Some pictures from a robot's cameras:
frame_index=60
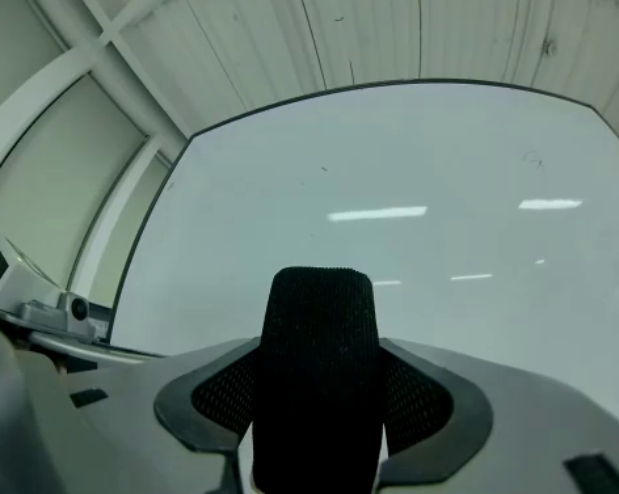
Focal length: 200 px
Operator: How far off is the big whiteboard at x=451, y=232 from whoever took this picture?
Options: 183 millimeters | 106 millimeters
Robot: 183 millimeters
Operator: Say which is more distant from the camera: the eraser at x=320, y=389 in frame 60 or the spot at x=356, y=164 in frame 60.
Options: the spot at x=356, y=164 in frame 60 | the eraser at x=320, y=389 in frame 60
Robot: the spot at x=356, y=164 in frame 60
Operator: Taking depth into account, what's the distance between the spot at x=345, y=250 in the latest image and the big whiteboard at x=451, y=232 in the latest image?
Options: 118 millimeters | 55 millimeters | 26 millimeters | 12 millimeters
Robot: 118 millimeters
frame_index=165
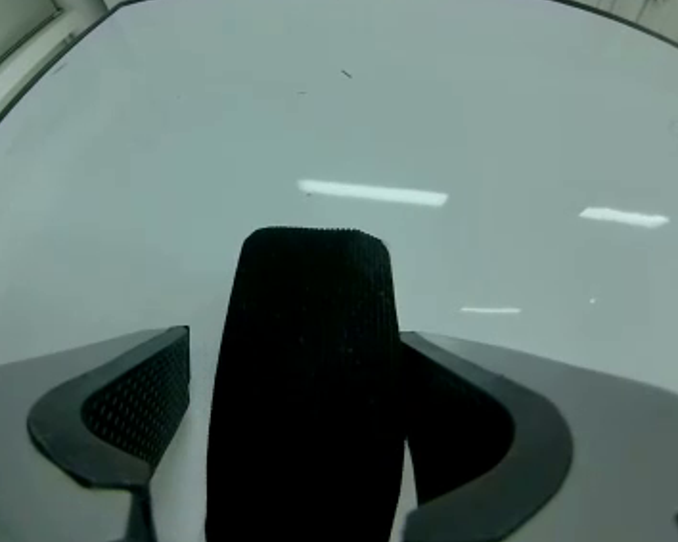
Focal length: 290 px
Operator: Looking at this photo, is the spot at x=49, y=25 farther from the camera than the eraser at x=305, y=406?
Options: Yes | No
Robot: Yes
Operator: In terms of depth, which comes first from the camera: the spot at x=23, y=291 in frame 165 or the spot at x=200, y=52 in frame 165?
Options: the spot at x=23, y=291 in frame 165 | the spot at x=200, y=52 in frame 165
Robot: the spot at x=23, y=291 in frame 165
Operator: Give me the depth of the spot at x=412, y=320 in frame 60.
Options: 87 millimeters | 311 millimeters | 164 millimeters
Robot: 164 millimeters
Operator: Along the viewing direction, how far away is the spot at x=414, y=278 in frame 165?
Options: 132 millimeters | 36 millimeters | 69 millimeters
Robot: 132 millimeters
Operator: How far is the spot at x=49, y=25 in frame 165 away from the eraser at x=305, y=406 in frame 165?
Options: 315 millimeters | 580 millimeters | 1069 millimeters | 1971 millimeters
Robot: 1971 millimeters
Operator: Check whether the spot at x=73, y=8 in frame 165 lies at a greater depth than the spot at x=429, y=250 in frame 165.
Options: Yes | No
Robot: Yes
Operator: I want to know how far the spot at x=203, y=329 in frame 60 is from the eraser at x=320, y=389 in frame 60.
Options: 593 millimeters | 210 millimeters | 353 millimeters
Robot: 210 millimeters
